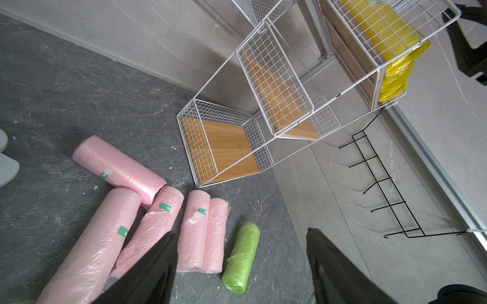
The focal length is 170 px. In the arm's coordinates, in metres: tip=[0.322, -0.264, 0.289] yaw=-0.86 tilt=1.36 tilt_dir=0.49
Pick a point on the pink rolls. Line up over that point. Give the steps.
Pink rolls: at (152, 229)
Going straight down, the gripper lands at: (97, 293)
Gap right in the picture ≈ 0.026 m
Gap up in the picture ≈ 0.073 m
Picture right, in the arm's axes = (cos(yaw), sin(yaw)) = (cos(-0.86), sin(-0.86)) = (0.652, -0.758)
Picture up, in the arm's axes = (-sin(yaw), cos(yaw)) = (0.758, 0.652)
Move = gap right * picture right + gap up * picture up = 0.026 * (0.652, -0.758) + 0.073 * (0.758, 0.652) = (0.072, 0.028) m
Goal = tip + move = (0.322, -0.264) + (0.072, 0.028) = (0.394, -0.236) m
Length of the move = sqrt(0.072^2 + 0.028^2) = 0.077 m
Lined up to begin with (within 0.02 m)? 0.077 >= 0.02, so no
